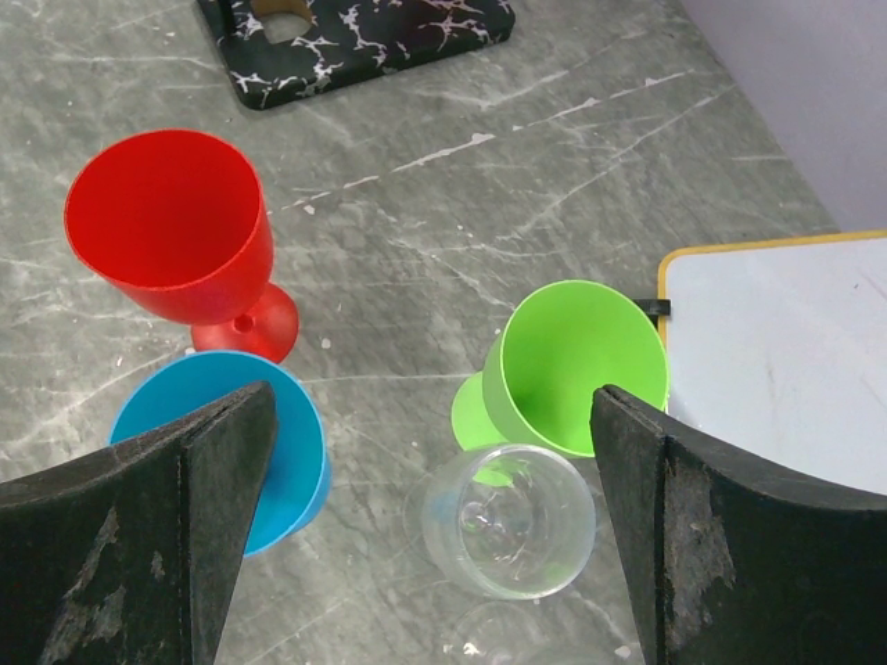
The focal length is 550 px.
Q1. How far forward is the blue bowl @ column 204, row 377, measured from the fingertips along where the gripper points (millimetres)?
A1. About 53 mm.

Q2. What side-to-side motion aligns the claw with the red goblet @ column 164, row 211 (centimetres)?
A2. From here, 15.0 cm to the left.

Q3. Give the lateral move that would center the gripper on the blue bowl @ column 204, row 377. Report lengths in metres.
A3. It's 0.107 m to the left.

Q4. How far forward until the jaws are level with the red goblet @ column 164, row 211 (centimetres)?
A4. It's 14.6 cm.

